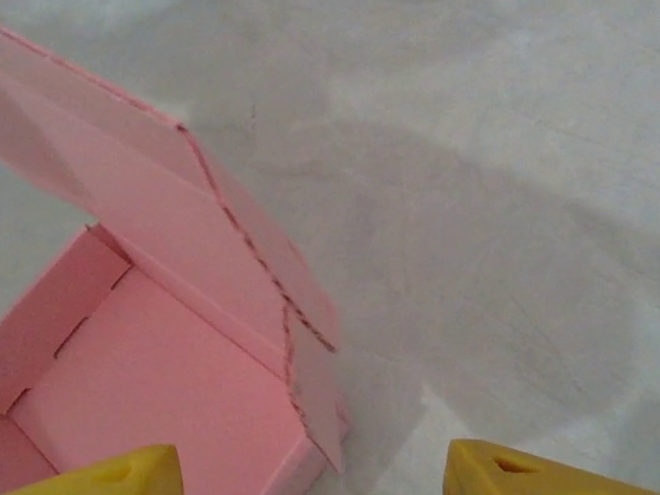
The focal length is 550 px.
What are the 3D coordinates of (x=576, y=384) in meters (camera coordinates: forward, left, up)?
(0.218, -0.098, -0.055)

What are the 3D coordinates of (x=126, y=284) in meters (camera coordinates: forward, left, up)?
(0.285, 0.109, -0.020)

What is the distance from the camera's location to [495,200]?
0.262 metres

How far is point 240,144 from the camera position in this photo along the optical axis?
312 millimetres

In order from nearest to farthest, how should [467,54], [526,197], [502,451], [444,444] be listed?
[502,451] < [444,444] < [526,197] < [467,54]

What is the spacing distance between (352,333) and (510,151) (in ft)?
0.388

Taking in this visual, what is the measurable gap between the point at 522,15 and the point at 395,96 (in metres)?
0.083

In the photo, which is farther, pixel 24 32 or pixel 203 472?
pixel 24 32

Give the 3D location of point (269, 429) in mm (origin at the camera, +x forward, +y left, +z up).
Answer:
(235, 27, -80)

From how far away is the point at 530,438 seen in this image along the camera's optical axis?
21.2 cm

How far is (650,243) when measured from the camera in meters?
0.237

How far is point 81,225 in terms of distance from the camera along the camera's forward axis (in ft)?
1.026

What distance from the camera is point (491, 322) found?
23.6 centimetres

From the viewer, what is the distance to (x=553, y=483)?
74 millimetres

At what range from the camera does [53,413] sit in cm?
26.1

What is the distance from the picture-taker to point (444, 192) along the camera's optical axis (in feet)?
0.885

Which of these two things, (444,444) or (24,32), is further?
(24,32)

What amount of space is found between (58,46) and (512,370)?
1.242 feet

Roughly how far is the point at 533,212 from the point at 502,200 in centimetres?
1.5

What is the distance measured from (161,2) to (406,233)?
0.861 ft

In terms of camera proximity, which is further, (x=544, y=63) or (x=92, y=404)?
(x=544, y=63)

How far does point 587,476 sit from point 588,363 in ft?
0.526

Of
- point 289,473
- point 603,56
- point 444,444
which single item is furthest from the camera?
point 603,56
